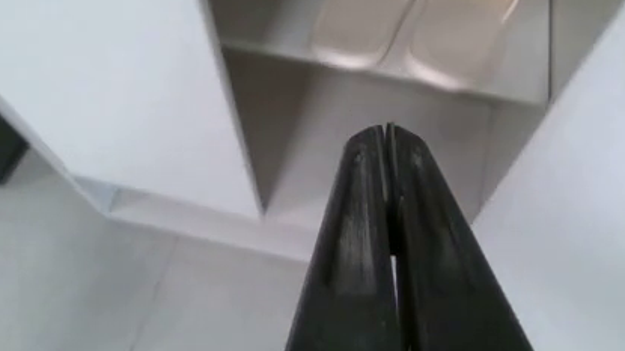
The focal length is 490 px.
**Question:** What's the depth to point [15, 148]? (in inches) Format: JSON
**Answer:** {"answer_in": 33.2}

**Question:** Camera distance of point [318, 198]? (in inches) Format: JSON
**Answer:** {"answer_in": 25.7}

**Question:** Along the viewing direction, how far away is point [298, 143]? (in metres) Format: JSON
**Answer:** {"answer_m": 0.699}

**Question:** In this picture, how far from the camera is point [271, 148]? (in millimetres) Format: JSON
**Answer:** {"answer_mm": 701}

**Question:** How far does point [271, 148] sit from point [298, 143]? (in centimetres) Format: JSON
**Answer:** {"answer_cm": 3.9}

